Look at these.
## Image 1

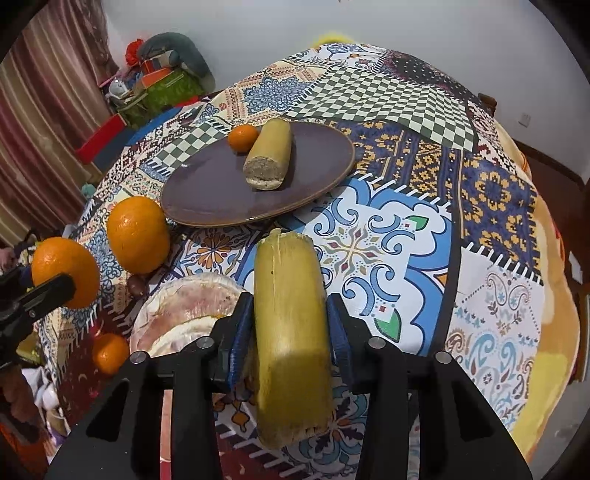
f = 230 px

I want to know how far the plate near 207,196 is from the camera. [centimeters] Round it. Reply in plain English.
Estimated at 20 cm.
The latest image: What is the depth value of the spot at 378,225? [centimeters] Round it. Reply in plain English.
14 cm, roughly.
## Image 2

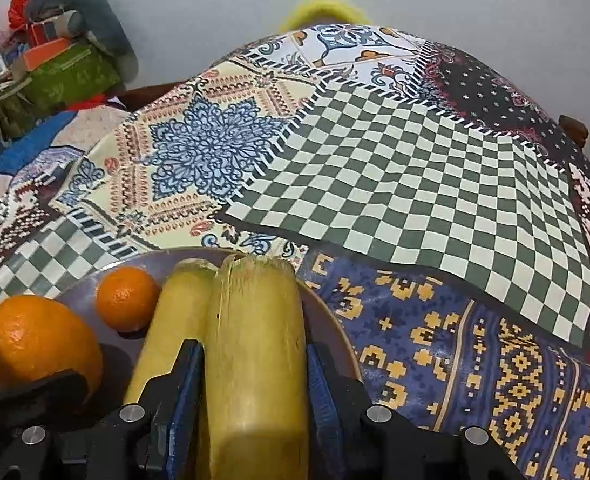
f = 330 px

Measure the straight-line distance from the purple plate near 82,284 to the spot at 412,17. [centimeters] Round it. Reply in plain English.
I'd say 123 cm.
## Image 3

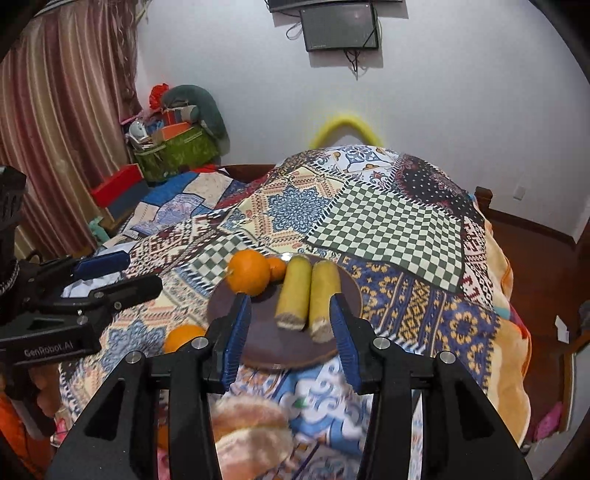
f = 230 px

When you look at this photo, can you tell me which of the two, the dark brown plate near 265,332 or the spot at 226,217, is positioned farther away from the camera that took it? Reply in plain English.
Farther: the spot at 226,217
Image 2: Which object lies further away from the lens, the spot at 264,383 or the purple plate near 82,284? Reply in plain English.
Looks like the purple plate near 82,284.
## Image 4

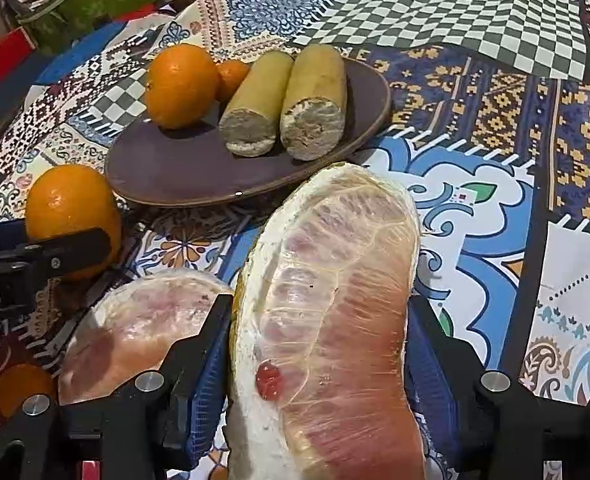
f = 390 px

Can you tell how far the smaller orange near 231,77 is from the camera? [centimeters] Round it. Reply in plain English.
28 cm or so.
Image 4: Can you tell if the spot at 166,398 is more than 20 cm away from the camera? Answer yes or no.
No.
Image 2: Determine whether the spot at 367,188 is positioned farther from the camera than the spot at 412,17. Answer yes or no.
No.
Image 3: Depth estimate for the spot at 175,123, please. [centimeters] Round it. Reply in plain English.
Estimated at 131 cm.
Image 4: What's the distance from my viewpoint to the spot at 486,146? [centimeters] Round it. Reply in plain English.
I'd say 19 cm.
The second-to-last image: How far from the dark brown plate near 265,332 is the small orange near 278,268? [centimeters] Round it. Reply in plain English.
The distance is about 9 cm.
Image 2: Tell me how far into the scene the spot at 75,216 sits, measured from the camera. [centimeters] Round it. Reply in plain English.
21 cm.
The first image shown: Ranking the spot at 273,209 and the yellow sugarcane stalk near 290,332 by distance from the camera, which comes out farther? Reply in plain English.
Probably the spot at 273,209.
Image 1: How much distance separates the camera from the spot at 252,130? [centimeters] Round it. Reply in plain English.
Maybe 24 cm.
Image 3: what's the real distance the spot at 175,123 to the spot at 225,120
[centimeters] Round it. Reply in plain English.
Estimated: 37 cm.
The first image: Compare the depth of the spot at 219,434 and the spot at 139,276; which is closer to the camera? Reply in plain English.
The spot at 219,434 is closer.
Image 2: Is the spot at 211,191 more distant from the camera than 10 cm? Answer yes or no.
Yes.
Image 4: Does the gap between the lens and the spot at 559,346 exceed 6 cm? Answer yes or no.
Yes.
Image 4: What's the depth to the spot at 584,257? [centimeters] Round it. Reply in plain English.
Roughly 14 cm.
